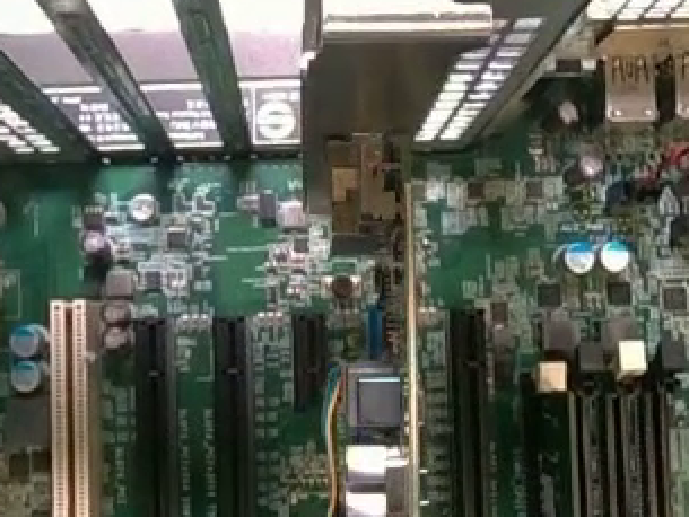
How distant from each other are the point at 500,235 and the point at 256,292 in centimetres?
6.7

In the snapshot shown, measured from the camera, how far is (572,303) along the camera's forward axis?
242 mm

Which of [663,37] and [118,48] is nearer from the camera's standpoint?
[118,48]

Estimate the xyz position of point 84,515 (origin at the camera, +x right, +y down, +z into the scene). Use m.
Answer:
(-0.065, 0.064, 0.216)

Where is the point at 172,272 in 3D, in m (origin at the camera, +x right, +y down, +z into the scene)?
(-0.046, 0.004, 0.237)

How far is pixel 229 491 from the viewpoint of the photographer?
8.99 inches

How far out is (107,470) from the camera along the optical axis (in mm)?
230

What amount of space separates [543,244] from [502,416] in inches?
1.86

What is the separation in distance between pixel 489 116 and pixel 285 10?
7.2 cm

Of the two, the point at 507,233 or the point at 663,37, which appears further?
the point at 507,233

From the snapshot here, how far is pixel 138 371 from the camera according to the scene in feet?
0.750

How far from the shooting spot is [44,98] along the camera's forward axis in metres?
0.185

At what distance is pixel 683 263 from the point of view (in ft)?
0.801

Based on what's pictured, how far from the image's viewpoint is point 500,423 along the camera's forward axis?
0.237 meters

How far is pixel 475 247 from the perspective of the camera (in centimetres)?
24.2

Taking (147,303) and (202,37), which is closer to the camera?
(202,37)

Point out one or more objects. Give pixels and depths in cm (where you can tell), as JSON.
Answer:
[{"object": "gpu", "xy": [376, 439]}, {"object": "motherboard", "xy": [249, 222], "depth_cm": 24.0}]

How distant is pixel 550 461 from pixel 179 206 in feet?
0.382
